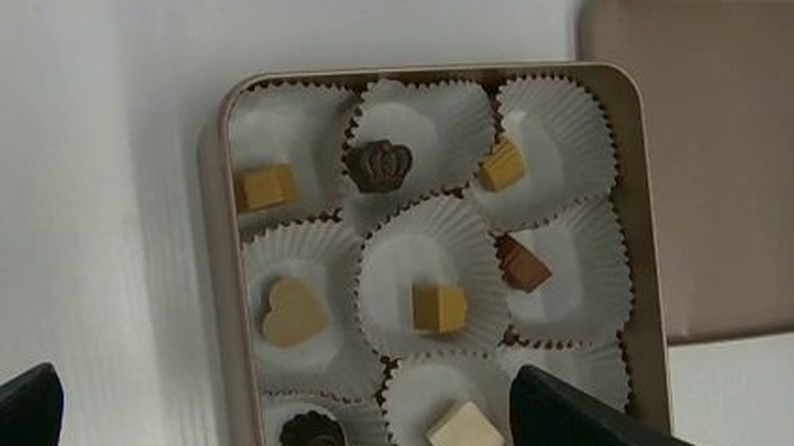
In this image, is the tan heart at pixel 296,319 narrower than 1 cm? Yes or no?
No
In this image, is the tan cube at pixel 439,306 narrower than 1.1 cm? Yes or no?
No
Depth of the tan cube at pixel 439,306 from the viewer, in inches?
Somewhere near 12.6 in.
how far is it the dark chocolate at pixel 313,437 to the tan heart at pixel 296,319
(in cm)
That's roughly 5.2 cm.
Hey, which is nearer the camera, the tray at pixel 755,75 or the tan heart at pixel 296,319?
The closer one is the tan heart.
